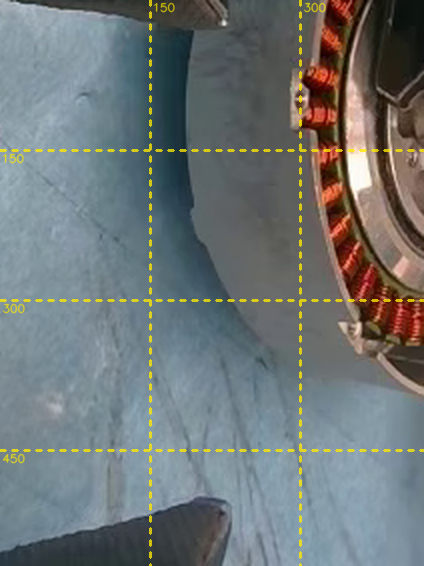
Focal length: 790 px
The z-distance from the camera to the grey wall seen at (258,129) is 11.6 centimeters.
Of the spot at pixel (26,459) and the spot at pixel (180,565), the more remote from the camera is the spot at pixel (26,459).
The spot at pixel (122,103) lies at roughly 13.1 centimeters from the camera.
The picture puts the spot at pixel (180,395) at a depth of 14.3 centimeters.
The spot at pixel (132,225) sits 13.4 centimeters from the camera.
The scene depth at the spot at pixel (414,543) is 19.2 centimeters.
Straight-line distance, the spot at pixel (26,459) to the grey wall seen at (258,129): 6.0 centimeters.
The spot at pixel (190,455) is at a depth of 14.5 centimeters.
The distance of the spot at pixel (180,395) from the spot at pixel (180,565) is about 5.1 centimeters.
